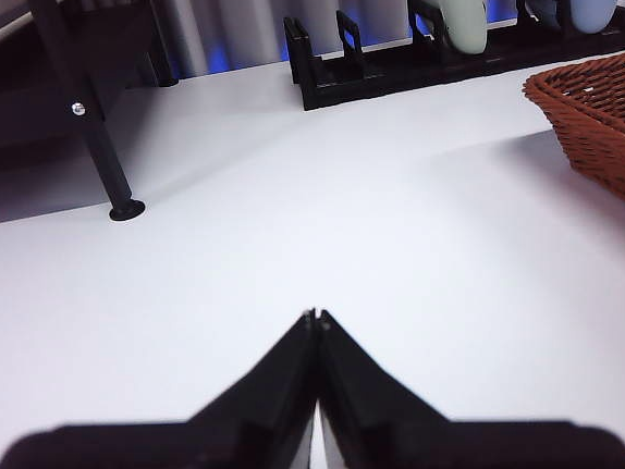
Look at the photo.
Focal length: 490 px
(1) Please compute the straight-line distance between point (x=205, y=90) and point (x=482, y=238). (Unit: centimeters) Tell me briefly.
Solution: The distance separating point (x=205, y=90) and point (x=482, y=238) is roughly 47.4 cm.
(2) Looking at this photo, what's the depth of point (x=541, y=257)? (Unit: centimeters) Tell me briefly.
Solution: Looking through the camera, point (x=541, y=257) is about 30.3 cm away.
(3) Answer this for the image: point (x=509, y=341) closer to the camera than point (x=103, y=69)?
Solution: Yes.
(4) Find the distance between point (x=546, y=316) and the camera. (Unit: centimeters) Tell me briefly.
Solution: The range from the camera to point (x=546, y=316) is 26.4 cm.
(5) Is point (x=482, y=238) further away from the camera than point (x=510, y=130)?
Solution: No.
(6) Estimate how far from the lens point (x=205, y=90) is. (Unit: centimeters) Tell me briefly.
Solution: Point (x=205, y=90) sits 67.0 cm from the camera.
